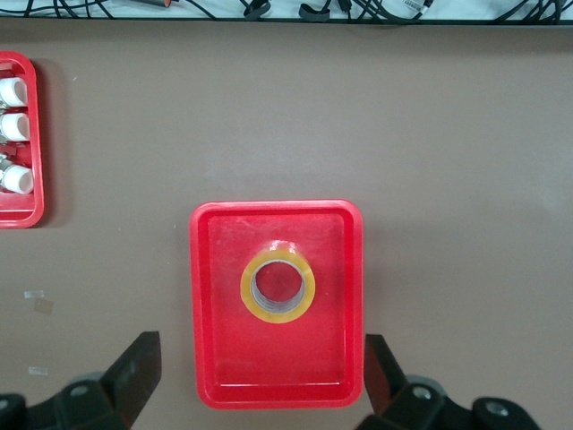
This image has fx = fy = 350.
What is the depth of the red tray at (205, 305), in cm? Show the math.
Physical size: about 32.9 cm
Edges: (275, 201), (279, 407)
Apparent size = sqrt((279 - 275)^2 + (407 - 201)^2) = 206 px
Depth = focal length * physical size / apparent size = 350 * 32.9 / 206 = 55.9 cm
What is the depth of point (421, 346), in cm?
57.1
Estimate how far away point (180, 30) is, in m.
0.538
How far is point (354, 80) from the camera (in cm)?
54.2
